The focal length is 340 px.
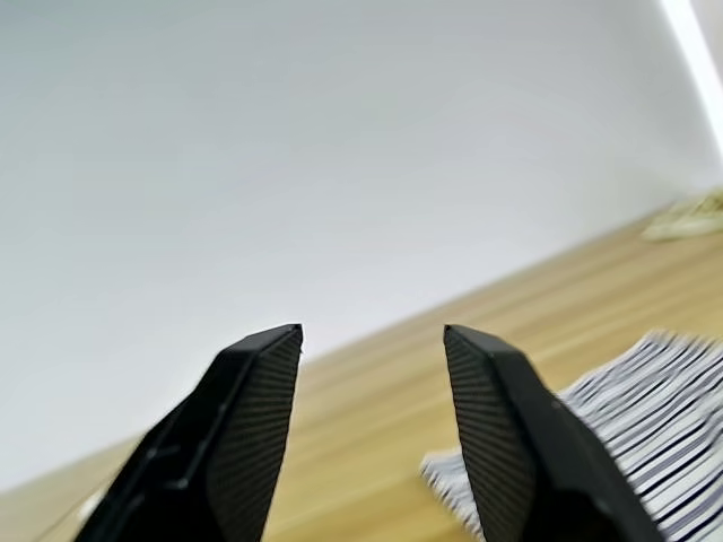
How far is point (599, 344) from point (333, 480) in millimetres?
311

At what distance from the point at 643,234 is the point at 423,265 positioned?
1.338 ft

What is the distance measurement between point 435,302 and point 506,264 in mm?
169

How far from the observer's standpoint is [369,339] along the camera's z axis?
693 mm

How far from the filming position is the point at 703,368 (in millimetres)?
272

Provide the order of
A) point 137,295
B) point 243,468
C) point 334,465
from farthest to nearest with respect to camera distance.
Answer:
1. point 137,295
2. point 334,465
3. point 243,468

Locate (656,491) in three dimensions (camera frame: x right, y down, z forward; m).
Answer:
(0.176, 0.121, 0.206)

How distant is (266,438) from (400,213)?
63.2 cm

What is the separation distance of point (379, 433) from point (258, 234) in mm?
433

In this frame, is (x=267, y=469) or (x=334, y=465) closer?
(x=267, y=469)

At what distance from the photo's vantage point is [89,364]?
24.86 inches

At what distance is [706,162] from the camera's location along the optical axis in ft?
2.348

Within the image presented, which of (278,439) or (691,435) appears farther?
(691,435)

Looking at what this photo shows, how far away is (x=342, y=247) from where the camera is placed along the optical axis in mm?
668

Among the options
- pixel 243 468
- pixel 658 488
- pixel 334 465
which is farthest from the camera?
pixel 334 465

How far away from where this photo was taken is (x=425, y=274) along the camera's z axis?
0.701 m

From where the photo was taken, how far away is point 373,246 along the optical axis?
676 millimetres

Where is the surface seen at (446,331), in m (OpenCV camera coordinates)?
(0.022, 0.011, 0.098)

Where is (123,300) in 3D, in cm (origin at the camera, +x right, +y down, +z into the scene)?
(-44.8, 1.3, 62.6)

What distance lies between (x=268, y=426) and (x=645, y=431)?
287mm

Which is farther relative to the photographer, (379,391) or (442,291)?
(442,291)

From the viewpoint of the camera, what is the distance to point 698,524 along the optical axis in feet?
0.590

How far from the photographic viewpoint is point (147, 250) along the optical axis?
0.621 m
